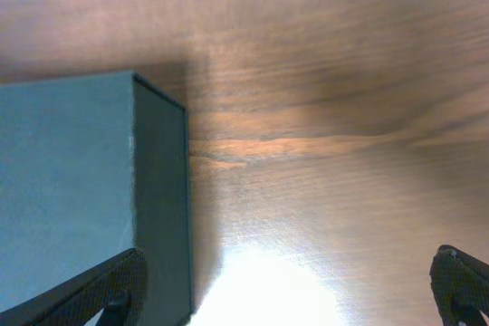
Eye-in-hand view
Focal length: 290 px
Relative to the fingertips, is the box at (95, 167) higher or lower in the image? Higher
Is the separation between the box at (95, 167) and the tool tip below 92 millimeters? No
